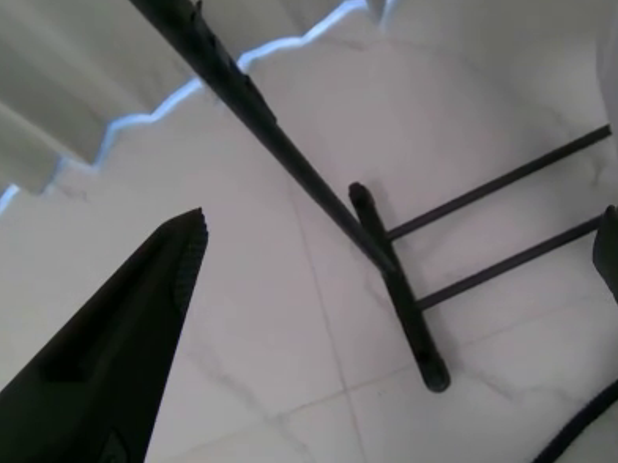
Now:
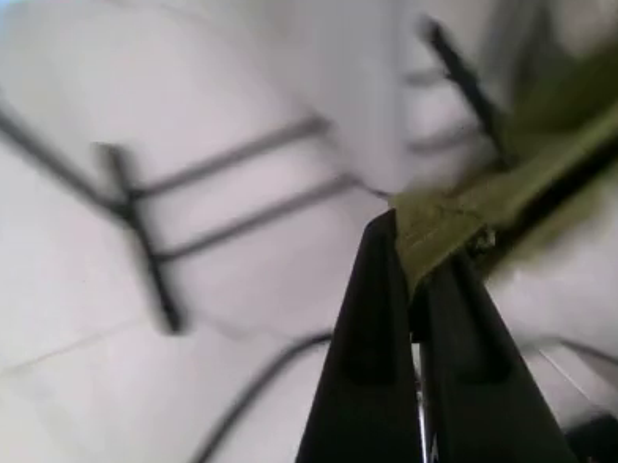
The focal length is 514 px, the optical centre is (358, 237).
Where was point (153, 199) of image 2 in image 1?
[398, 242]
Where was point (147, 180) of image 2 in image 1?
[387, 218]
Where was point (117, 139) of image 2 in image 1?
[353, 178]
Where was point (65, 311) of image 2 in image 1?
[312, 359]
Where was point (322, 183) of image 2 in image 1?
[590, 210]
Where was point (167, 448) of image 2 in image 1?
out of view
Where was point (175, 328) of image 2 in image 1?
[430, 382]
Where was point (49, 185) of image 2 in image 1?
[291, 229]
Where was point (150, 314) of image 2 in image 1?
[400, 365]
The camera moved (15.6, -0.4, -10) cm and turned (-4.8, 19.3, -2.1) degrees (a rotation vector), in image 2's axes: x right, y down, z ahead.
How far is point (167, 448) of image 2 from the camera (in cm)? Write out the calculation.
Match in image 1: out of view, so can't triangulate
Estimated depth ~ 84.6 cm
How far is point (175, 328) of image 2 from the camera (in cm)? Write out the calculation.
Match in image 1: (430, 382)
Lens distortion: small
With the camera's turn undone = (430, 382) rotated by (4.8, -19.3, 2.1) degrees = (251, 337)
Disparity in x = 251 - 175 = 76 px
Pixels from centre = 251 - 358 = -107 px
Depth = (focal length * move right - pixels from centre * move ahead) / disparity = (514 * 15.6 - (-107) * (-10)) / 76 = (8018.4 - 1070) / 76 = 6948.4 / 76 = 91.4 cm
